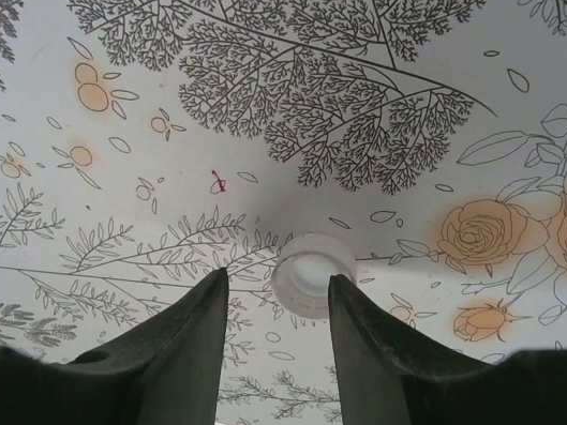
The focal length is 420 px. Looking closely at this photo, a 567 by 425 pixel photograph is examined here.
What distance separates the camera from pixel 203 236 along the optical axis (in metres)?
0.17

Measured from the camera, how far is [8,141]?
0.16 m

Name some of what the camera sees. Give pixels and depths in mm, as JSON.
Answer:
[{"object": "white cap", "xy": [313, 271], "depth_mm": 157}, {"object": "table", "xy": [259, 78], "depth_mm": 134}]

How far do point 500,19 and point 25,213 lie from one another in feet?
0.61

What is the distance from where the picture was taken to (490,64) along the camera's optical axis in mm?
121

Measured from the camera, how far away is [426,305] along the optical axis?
0.530 ft

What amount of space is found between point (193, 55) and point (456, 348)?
148 millimetres

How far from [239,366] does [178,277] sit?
0.05 m

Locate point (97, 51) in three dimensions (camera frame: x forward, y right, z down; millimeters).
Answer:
(139, -61, -53)

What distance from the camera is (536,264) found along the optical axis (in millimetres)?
146

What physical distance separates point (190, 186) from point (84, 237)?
0.06 metres

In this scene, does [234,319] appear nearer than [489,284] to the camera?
No

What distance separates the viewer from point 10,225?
18.0 centimetres

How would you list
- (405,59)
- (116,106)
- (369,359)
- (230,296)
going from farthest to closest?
1. (230,296)
2. (116,106)
3. (405,59)
4. (369,359)

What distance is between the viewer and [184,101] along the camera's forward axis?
14.1 centimetres

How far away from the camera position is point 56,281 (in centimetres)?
19.1

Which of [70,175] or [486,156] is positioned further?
[70,175]

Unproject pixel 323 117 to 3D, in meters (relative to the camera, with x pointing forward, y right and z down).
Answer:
(0.136, 0.013, -0.030)
